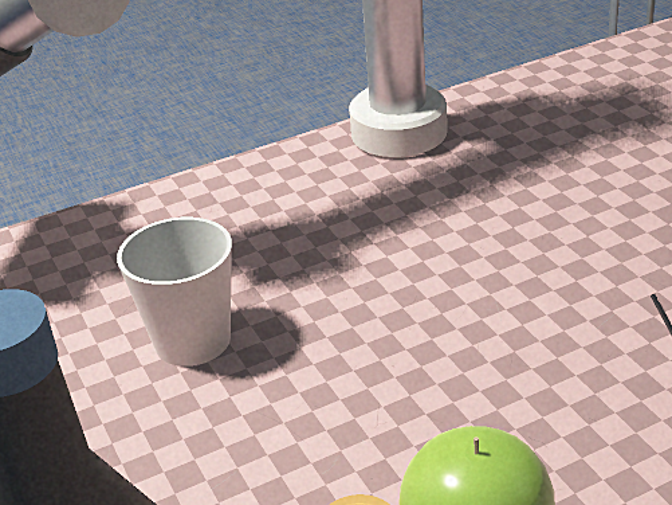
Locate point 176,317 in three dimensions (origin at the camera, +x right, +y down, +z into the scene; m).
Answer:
(-0.105, 0.043, 0.735)

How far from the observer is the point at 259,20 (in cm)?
289.6

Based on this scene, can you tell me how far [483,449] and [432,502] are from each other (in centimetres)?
3.9

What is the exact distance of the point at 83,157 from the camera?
2388mm

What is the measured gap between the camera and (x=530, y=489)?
0.57 metres

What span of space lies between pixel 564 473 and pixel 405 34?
41.0 cm

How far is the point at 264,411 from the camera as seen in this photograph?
2.385ft

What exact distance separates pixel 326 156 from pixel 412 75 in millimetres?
105

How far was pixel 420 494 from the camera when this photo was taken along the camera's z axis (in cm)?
57.7

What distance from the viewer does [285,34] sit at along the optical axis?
9.242 ft

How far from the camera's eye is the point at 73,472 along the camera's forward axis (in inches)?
14.11

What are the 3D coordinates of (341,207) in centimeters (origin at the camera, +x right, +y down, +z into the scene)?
(0.4, -3.7, 91.5)

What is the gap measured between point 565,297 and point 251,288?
23.0cm

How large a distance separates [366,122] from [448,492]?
17.98 inches

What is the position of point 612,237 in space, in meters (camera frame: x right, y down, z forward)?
(0.211, -0.012, 0.852)

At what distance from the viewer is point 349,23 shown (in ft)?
9.32

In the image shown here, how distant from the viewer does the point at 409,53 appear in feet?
3.05
